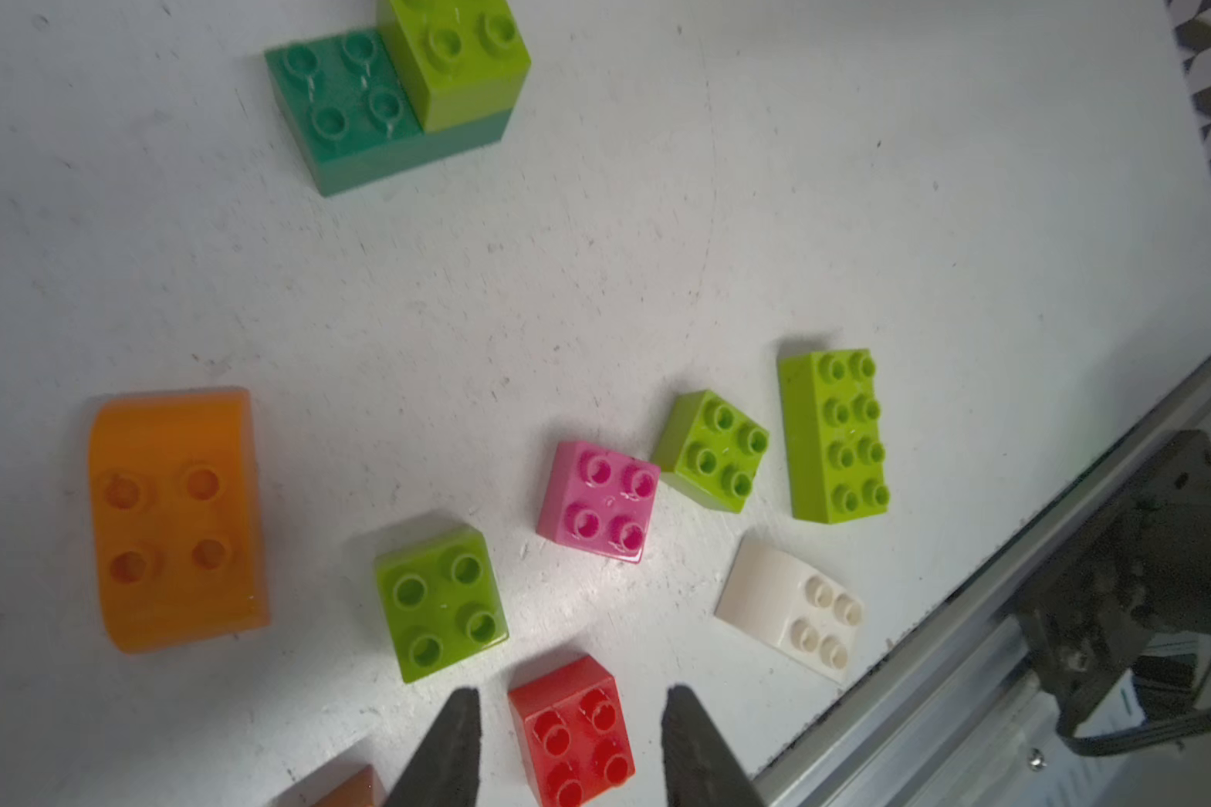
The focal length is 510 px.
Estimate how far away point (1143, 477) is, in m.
0.294
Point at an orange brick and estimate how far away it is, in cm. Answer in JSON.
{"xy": [177, 519], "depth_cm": 13.0}
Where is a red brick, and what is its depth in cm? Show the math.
Location: (574, 739)
Endpoints: (522, 750), (625, 723)
Span in pixels = sqrt((625 - 522)^2 + (750 - 723)^2) = 106 px
Actual span: about 3.4 cm
Distance = focal length * actual span / span in pixels = 510 * 3.4 / 106 = 16.4 cm
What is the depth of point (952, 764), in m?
0.236
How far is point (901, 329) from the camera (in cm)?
24.9
